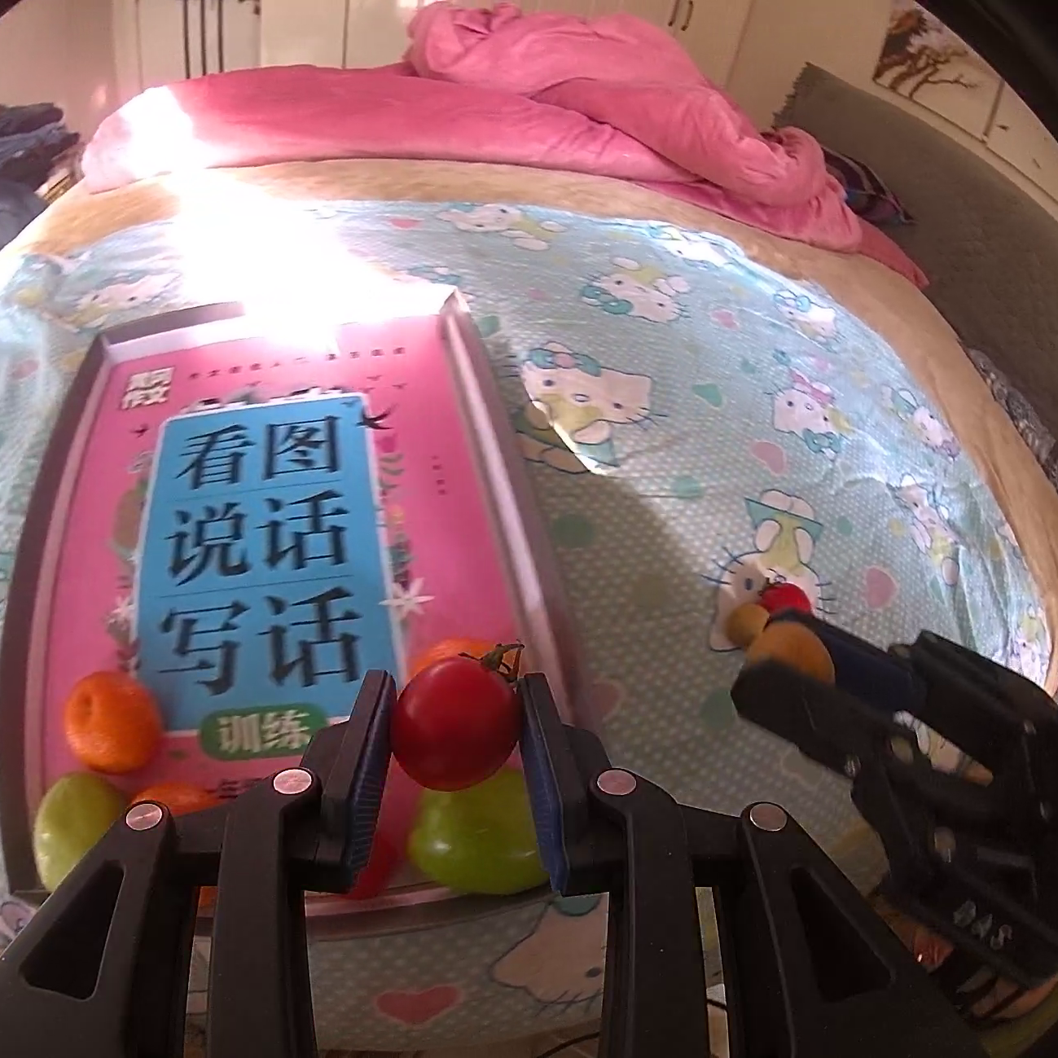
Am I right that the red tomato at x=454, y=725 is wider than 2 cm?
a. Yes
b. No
a. Yes
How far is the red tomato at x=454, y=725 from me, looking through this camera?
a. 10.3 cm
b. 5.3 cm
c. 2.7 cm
a. 10.3 cm
